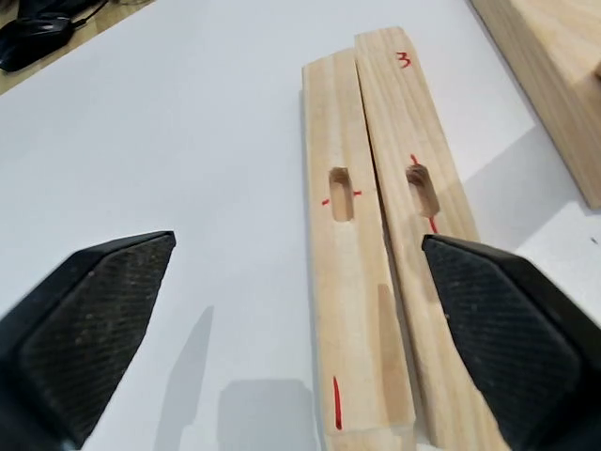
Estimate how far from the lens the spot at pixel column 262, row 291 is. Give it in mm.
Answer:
166mm
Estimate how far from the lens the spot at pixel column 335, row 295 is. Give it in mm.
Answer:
132mm
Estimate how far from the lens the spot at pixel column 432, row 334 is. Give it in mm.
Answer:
116mm
